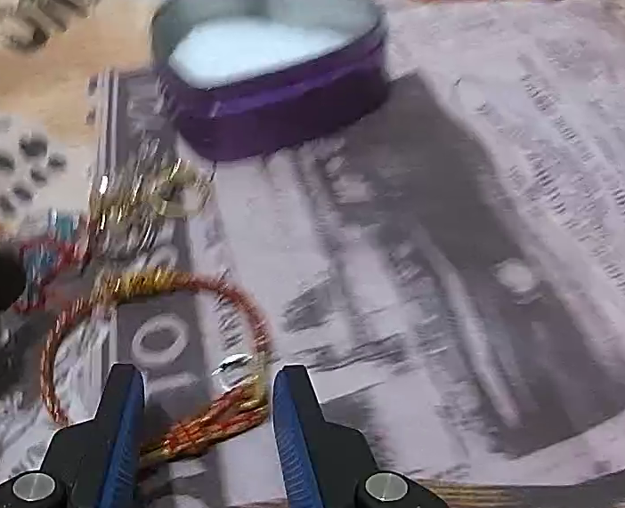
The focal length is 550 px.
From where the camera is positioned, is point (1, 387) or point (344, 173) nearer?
point (1, 387)

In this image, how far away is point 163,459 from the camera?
0.383ft

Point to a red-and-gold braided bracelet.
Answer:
[161,346]

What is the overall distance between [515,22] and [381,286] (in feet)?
0.644

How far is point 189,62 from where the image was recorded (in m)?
0.211

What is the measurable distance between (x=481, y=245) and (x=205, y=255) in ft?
0.279

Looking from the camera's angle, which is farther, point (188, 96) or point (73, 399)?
point (188, 96)

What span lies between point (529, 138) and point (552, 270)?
0.229 feet

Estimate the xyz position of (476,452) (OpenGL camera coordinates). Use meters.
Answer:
(0.040, -0.045, -0.119)

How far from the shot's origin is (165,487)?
0.112m

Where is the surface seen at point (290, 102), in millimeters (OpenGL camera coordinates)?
(-7, 53, -190)

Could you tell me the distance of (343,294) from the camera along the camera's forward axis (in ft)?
0.500

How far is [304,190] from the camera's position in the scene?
183 millimetres

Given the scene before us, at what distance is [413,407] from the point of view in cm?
12.8

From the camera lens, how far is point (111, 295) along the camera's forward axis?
0.502 feet

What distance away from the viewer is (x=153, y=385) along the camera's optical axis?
0.133 metres

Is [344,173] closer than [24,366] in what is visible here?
No

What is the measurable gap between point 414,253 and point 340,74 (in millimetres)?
76
